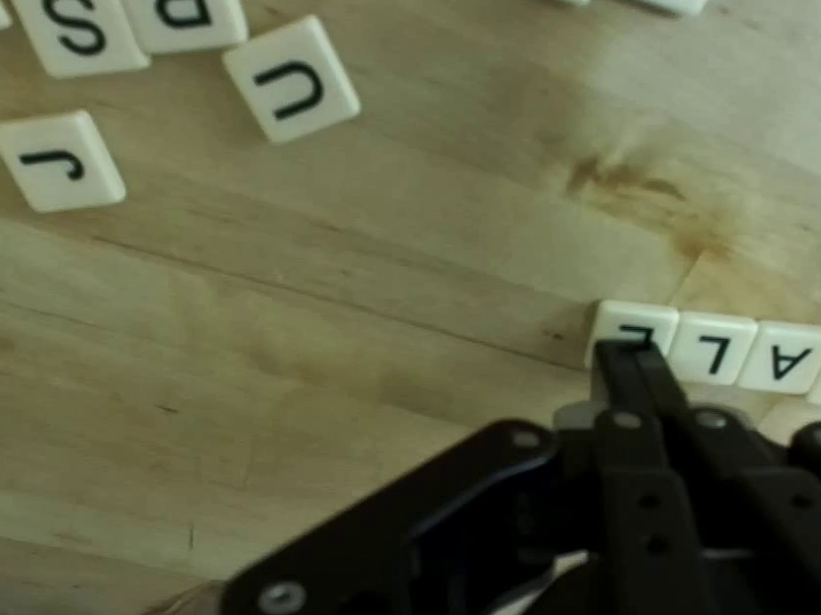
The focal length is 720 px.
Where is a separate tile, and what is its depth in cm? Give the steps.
Position in the image: (50, 148)
Opposite edges: (10, 170), (109, 155)
Size in the image = √((109 - 10)² + (170 - 155)²) = 100 px
Actual size ≈ 1.9 cm
Distance = focal length × actual size / size in the image = 720 × 1.9 / 100 = 13.7 cm
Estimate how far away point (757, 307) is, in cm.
16.6
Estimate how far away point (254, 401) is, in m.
0.184
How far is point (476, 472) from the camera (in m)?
0.111
